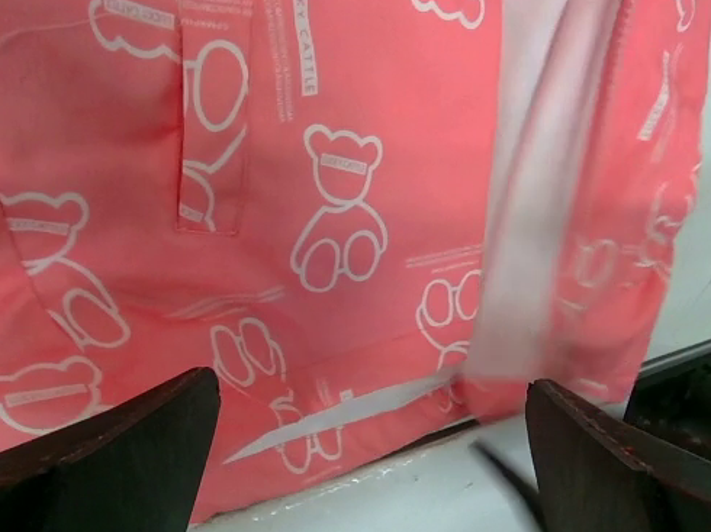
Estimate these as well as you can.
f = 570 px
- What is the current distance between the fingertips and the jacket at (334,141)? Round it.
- 0.09 m
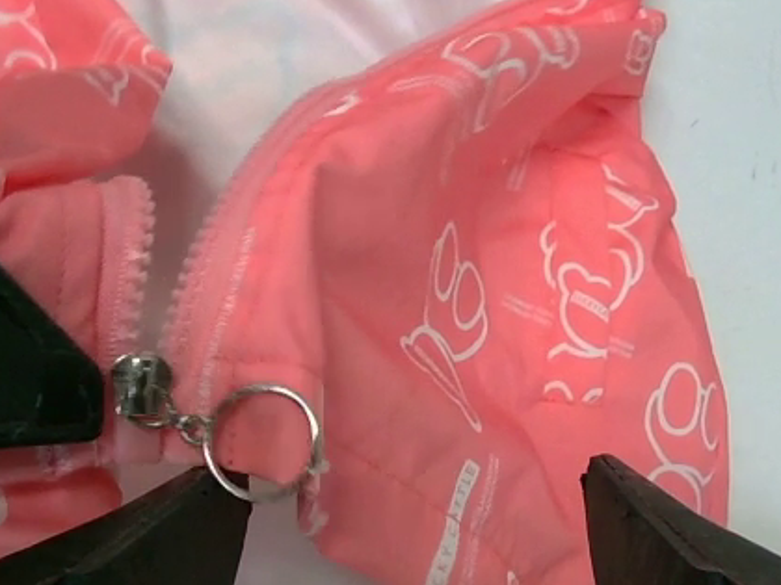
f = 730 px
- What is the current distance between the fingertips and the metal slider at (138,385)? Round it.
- 0.06 m
